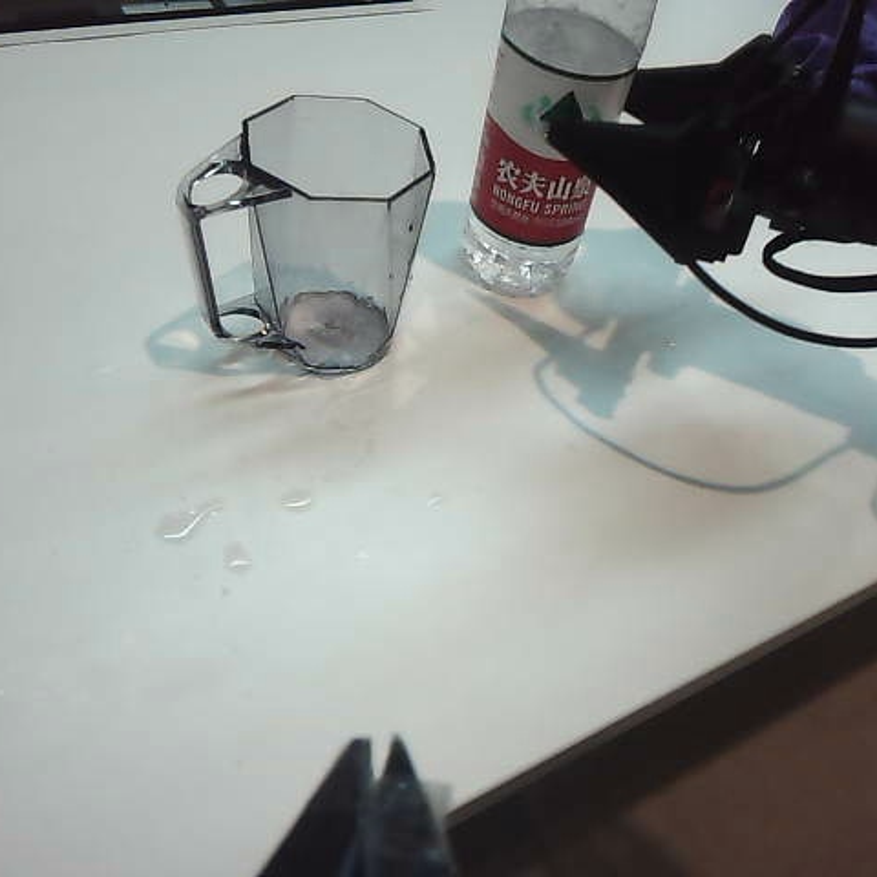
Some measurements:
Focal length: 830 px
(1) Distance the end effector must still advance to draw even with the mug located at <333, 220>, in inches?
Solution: Looks like 10.6 in.
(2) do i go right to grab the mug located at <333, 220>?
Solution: No
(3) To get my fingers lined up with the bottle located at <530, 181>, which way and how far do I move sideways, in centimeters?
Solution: Best guess: 4.2 cm right.
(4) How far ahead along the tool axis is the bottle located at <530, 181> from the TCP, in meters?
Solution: Something like 0.357 m.
